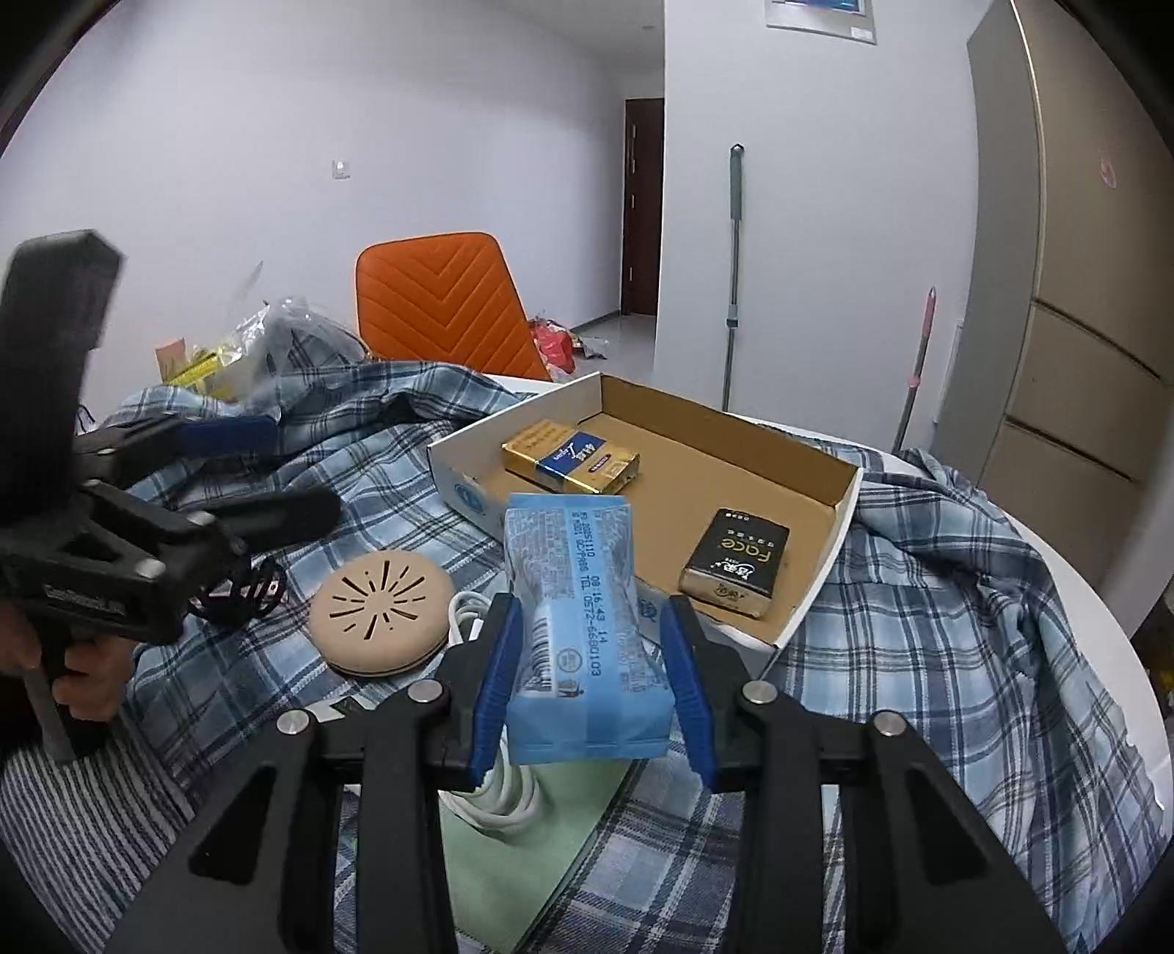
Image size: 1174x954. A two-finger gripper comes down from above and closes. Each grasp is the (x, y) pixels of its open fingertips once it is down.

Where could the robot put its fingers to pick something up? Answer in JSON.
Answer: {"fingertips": [[685, 542], [785, 587]]}

